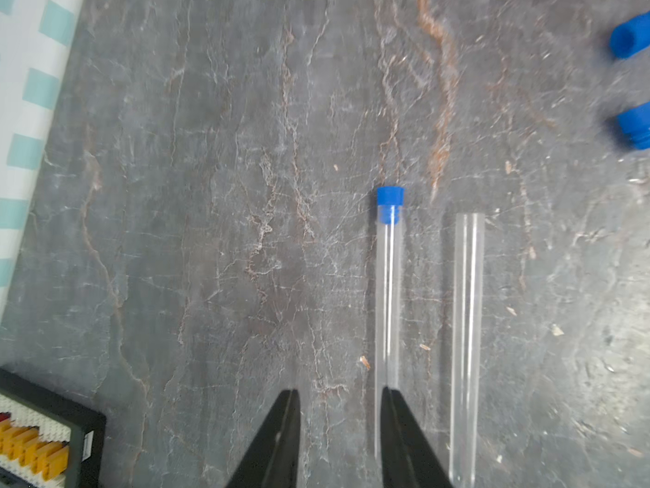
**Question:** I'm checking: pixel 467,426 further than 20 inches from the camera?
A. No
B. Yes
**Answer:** A

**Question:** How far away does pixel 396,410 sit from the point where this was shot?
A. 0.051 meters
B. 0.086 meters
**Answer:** B

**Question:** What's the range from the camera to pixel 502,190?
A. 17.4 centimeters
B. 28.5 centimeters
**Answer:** A

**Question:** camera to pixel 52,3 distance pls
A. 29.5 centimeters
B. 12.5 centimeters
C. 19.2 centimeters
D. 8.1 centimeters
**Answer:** A

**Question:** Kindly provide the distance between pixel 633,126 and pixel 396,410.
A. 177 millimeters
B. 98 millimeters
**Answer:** A

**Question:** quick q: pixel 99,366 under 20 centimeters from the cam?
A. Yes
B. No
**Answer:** B

